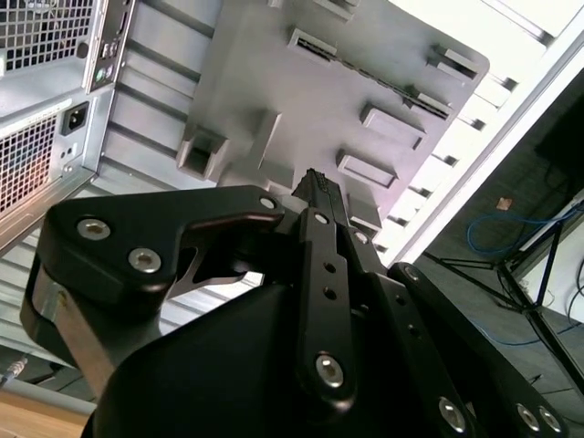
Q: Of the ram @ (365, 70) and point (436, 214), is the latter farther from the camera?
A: Yes.
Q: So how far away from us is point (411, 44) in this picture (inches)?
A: Around 11.3 in.
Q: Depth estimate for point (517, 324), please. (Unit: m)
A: Around 1.589 m.
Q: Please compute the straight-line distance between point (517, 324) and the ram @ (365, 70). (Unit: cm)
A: Around 170.8 cm.
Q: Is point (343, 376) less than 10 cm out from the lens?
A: Yes.
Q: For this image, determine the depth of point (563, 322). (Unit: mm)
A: Around 1516 mm.
